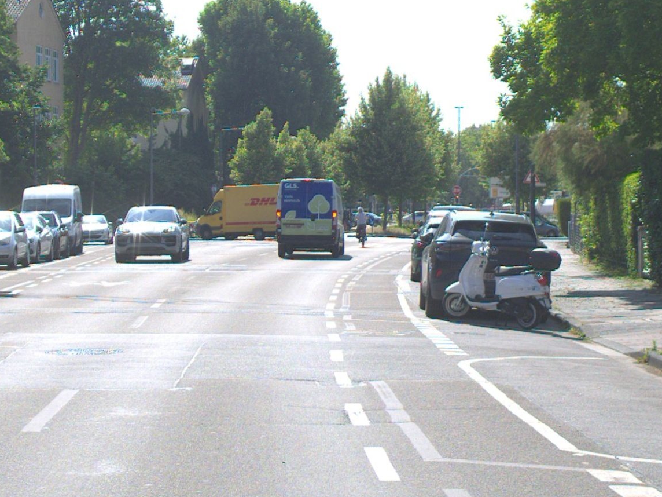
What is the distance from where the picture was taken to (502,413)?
49.6 feet

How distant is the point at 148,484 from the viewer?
10.7m

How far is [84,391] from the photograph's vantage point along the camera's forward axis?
52.6 ft

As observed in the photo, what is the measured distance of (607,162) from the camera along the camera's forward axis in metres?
47.9

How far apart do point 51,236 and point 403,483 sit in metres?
48.3

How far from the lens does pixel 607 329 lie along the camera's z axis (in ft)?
90.0

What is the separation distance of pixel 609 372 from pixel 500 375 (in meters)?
1.77

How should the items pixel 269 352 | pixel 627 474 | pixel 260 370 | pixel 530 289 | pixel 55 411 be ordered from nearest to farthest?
1. pixel 627 474
2. pixel 55 411
3. pixel 260 370
4. pixel 269 352
5. pixel 530 289

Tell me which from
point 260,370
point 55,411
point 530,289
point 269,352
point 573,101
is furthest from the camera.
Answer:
point 573,101

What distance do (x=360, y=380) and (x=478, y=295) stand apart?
11.1 meters

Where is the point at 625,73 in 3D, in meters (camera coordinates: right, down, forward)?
(5.35, -3.14, 36.15)

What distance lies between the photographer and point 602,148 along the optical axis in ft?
156

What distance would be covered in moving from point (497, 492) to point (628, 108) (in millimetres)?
31050

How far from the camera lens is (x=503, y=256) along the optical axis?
28444mm

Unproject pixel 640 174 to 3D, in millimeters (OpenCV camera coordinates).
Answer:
(7332, -1751, 47249)

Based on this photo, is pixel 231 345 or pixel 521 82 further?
pixel 521 82

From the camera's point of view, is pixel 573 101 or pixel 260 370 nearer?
pixel 260 370

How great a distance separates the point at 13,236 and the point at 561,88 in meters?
18.3

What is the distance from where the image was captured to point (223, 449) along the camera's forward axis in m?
12.3

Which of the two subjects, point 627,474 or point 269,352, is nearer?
point 627,474

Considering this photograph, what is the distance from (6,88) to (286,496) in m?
68.2

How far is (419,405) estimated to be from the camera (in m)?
15.5

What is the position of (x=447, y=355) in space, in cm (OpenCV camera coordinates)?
(123, 112, 2096)
